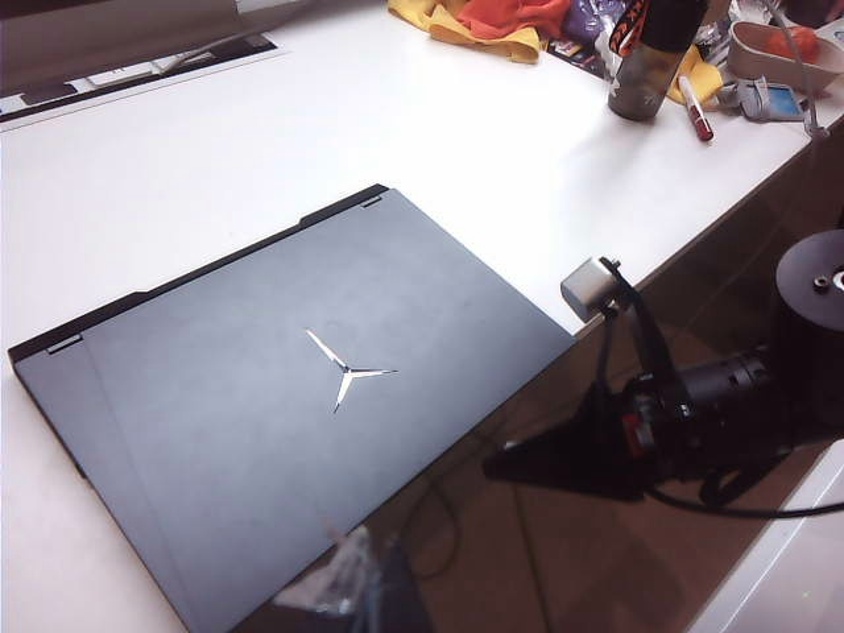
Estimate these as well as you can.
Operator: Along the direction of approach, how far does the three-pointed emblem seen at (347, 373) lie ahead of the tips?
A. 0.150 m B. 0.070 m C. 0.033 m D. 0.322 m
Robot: D.
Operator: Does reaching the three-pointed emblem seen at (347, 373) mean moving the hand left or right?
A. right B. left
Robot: B.
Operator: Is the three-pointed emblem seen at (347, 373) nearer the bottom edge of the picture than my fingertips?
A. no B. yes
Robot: A.
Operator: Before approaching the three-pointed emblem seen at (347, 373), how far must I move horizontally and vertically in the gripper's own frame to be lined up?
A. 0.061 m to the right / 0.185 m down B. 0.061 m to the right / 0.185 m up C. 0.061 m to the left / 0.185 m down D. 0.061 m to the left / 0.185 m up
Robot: C.
